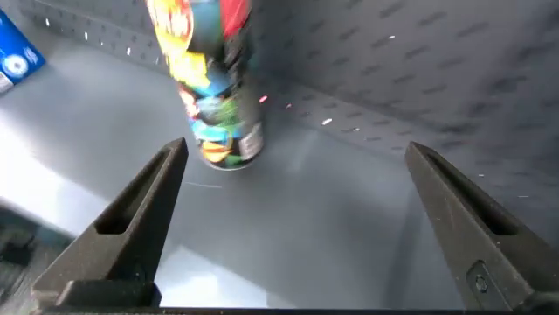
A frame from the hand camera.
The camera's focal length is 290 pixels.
Identify the one closer to the camera: the point at (499, 80) or the point at (103, 187). Answer in a sentence.
=> Between the point at (499, 80) and the point at (103, 187), the lens is nearest to the point at (499, 80).
Give an estimate of the distance between the point at (103, 187) and the point at (486, 228). Answer in a sentence.
=> A straight line from the point at (103, 187) to the point at (486, 228) would be 32.0 centimetres long.
How far is the point at (397, 276) located from the point at (499, 80)? Answer in a sentence.
=> The straight-line distance between the point at (397, 276) and the point at (499, 80) is 16.0 centimetres.
How far is the point at (397, 276) from where the picture was taken? Answer in a sentence.
=> The depth at the point at (397, 276) is 23.0 centimetres.
How far from the point at (499, 40) is the point at (458, 263)? Answer in a sentence.
=> Between the point at (458, 263) and the point at (499, 40), the distance is 10.6 centimetres.
Given 9 centimetres, is the point at (499, 40) nearer the camera than that?
=> No.
Report the depth value at the point at (208, 249). Answer in a sentence.
=> Relative to the camera, the point at (208, 249) sits at a depth of 24.9 centimetres.
Depth estimate for the point at (458, 263), please. Answer in a sentence.
=> From the lens, the point at (458, 263) is about 8.7 centimetres away.
